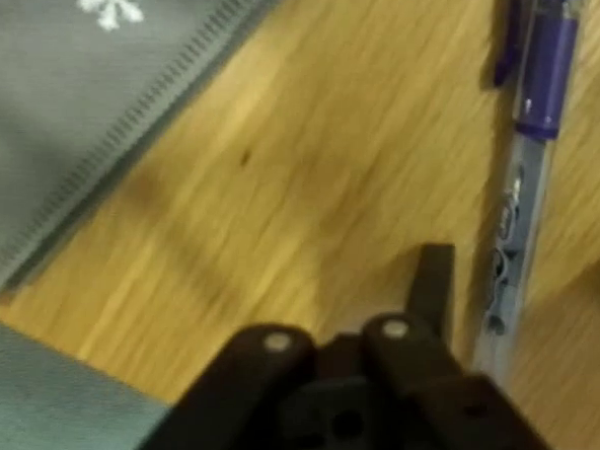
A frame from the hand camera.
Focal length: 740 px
[request] Quick check: how far is the spot at (306,20) from the spot at (518,165)? (Unit: cm)
[reply] It's about 5.2 centimeters.
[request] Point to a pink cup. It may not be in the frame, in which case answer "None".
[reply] None
